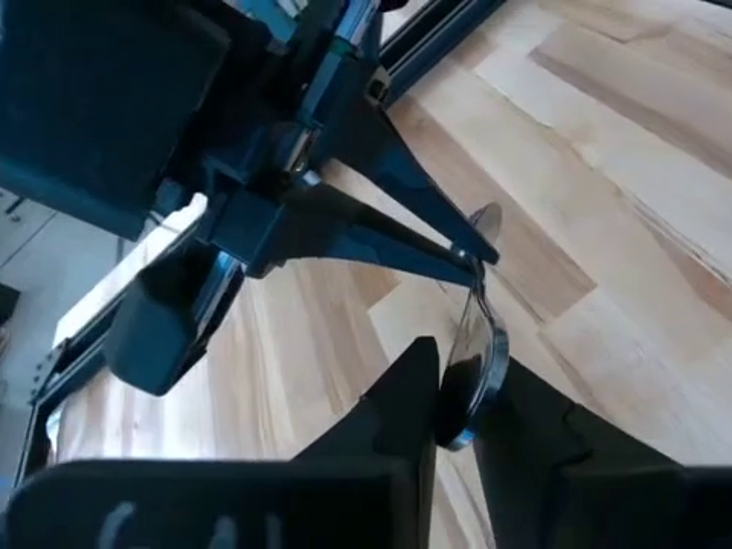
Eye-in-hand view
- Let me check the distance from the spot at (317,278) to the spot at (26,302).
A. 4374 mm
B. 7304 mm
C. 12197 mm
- A.
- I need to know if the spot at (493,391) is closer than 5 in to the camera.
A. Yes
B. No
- A.
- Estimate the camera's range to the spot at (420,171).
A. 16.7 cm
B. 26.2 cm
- A.
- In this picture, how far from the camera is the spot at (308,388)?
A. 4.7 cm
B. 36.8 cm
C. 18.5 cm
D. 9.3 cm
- B.
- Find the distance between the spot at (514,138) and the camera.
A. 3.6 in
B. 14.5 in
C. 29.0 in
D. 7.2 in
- B.
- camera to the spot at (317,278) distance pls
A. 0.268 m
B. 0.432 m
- B.
